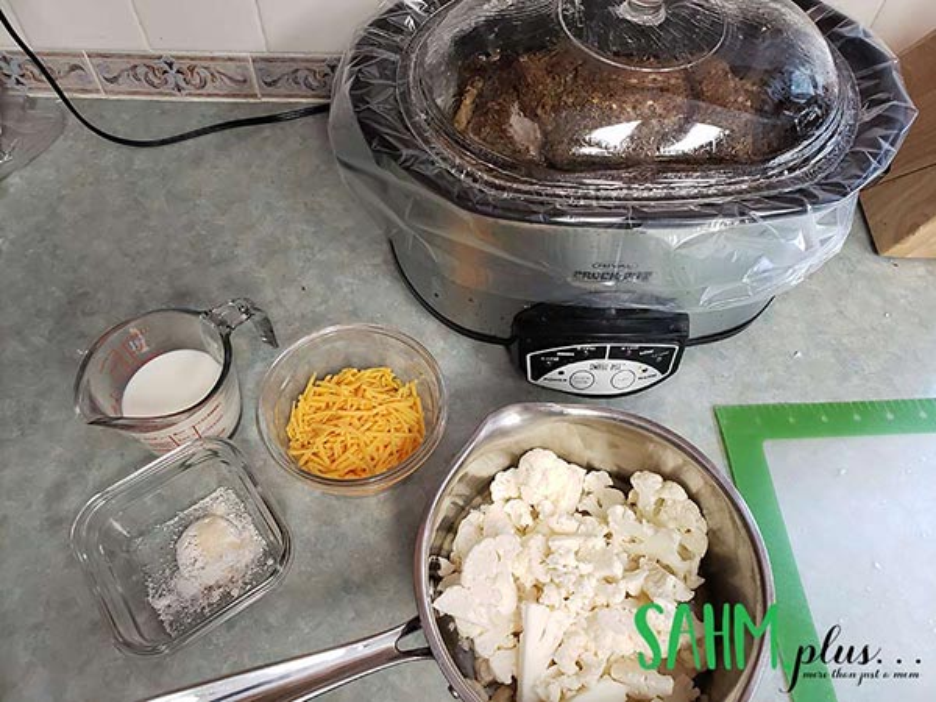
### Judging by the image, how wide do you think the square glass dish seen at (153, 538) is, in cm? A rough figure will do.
13 cm.

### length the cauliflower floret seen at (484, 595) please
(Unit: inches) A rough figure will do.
3 in.

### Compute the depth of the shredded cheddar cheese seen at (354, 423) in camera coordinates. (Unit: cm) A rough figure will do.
84 cm.

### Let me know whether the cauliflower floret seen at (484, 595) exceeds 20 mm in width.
Yep.

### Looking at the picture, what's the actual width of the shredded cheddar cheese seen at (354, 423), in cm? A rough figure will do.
9 cm.

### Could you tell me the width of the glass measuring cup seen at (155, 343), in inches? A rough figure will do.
3 in.

